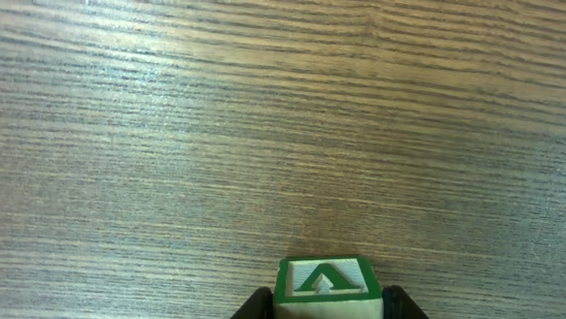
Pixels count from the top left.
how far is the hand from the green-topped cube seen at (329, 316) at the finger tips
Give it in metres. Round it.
0.01 meters
